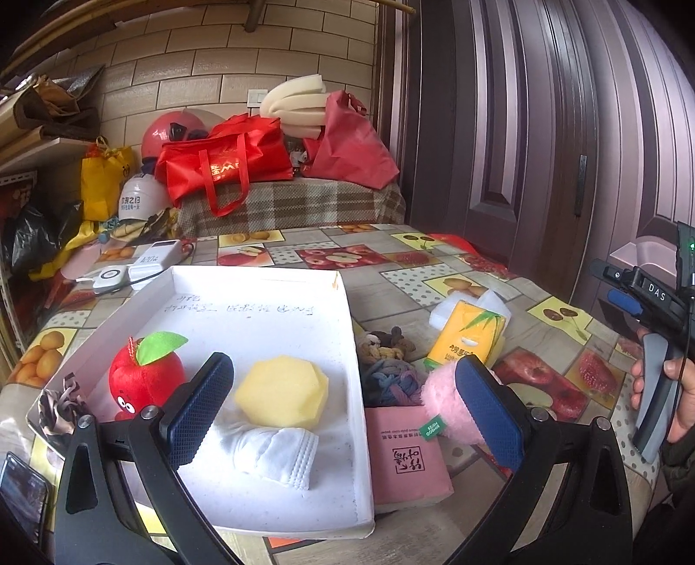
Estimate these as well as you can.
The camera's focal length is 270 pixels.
The surface at [352, 232] appears at a camera distance of 69.3 cm.
In the depth comparison of the pink plush seen at [443, 402] and the tray seen at [261, 300], the closer one is the pink plush.
Comparing how far the surface at [327, 102] and the surface at [246, 308] are from the camera, the nearer is the surface at [246, 308].
The distance from the camera to the apple seen at [146, 380] is 13.9 cm.
Out of the surface at [474, 329] and the surface at [444, 471], the one further from the camera is the surface at [474, 329].
The distance of the surface at [474, 329] from the tray seen at [261, 300] is about 26.0 cm.
